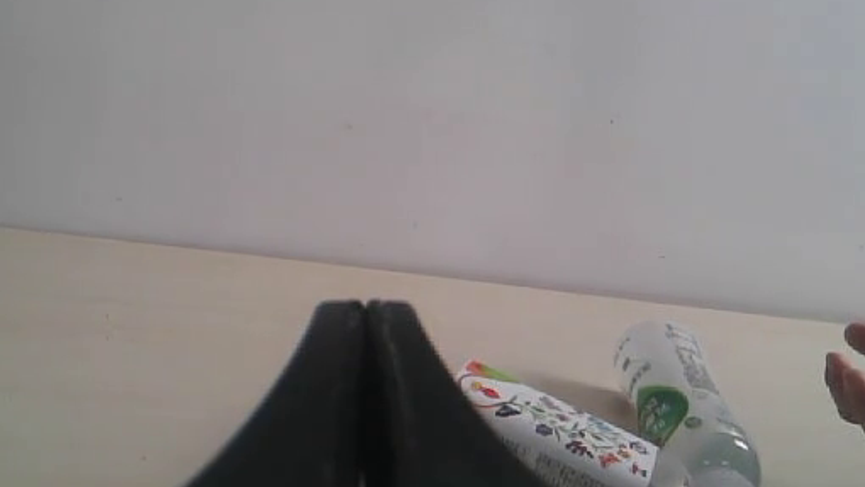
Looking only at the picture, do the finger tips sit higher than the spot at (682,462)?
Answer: Yes.
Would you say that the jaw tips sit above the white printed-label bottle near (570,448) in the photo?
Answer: Yes.
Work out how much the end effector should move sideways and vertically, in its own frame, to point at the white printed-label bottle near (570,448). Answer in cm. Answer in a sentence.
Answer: The sideways and vertical offset from the gripper's axis to the white printed-label bottle near (570,448) is 10.5 centimetres to the right and 22.9 centimetres down.
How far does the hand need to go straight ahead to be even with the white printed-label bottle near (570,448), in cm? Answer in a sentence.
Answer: Moving straight along its axis, the tool tip reaches the level of the white printed-label bottle near (570,448) after 25.0 centimetres.
